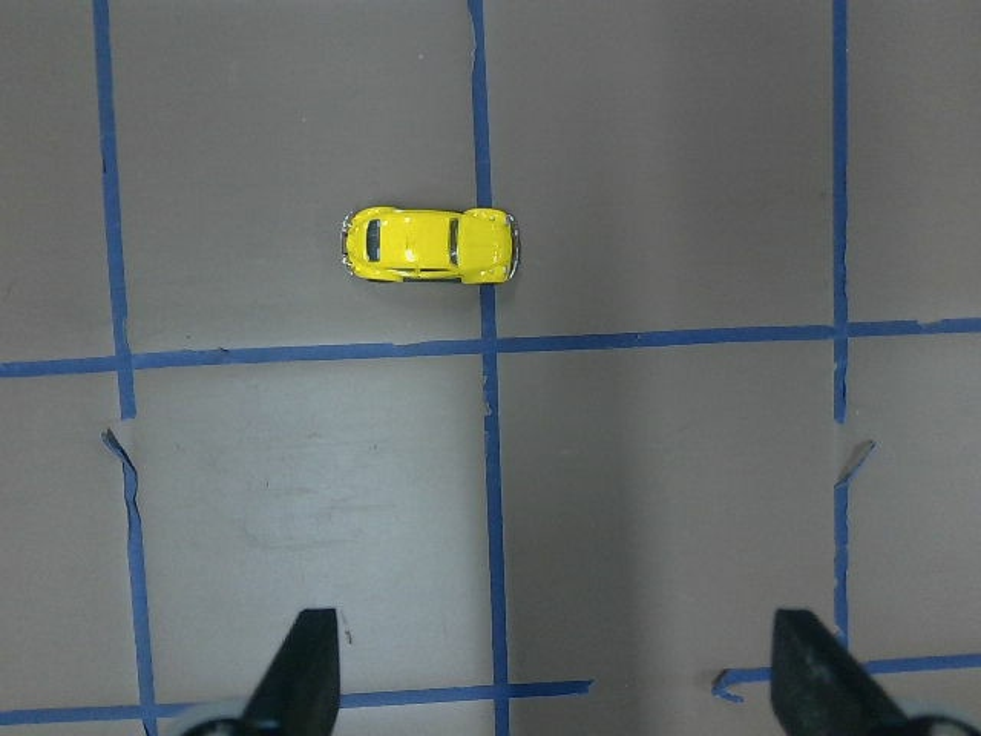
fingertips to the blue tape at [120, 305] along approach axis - 311 mm
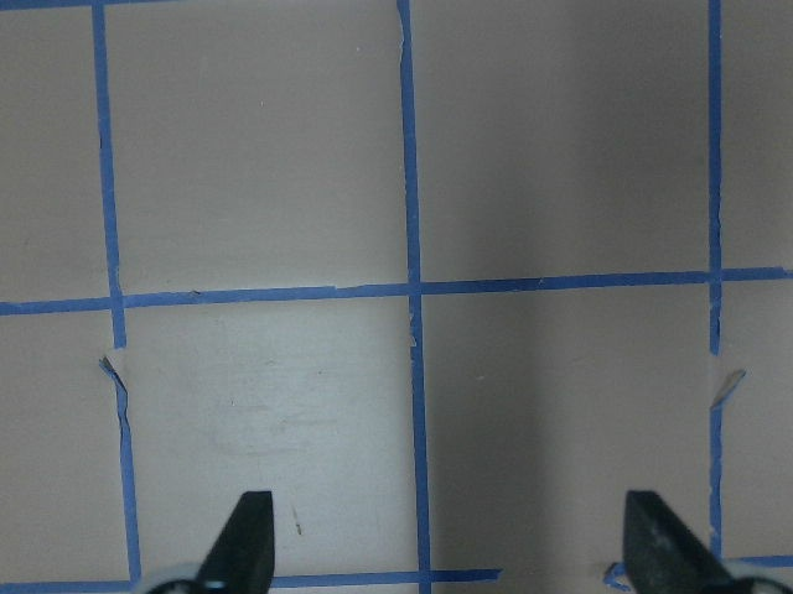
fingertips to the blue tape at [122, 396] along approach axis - 303 mm
